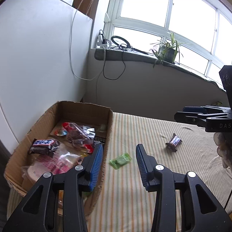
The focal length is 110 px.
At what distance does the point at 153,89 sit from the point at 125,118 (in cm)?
45.9

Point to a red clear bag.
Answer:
(78, 135)

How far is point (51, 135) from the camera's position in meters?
0.255

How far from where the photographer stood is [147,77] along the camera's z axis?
2.215 ft

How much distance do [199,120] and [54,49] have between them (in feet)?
1.354

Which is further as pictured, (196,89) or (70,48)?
(196,89)

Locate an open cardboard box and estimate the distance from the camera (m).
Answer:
(109, 125), 0.254 m

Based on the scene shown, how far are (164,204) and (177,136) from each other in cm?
31.3

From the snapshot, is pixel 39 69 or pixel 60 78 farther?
pixel 60 78

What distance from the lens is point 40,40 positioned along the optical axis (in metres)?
0.184

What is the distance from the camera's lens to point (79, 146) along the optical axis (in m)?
0.200

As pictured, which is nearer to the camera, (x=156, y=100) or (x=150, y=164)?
(x=150, y=164)

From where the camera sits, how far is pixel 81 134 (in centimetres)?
20.2

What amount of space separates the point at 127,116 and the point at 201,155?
0.302 m

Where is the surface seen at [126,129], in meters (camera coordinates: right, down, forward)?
(0.031, 0.039, 0.328)

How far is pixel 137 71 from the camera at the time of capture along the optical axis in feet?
2.161

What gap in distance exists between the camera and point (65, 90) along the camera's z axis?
432mm

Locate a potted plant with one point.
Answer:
(167, 51)

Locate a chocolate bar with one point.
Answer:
[43, 145]

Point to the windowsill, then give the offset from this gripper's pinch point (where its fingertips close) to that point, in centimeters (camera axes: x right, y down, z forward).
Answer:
(139, 57), offset (14.1, -40.7, 47.9)

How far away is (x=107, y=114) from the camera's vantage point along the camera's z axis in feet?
0.973

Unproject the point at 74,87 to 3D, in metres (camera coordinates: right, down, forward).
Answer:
(-0.215, -0.150, 0.525)

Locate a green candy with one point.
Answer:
(120, 160)
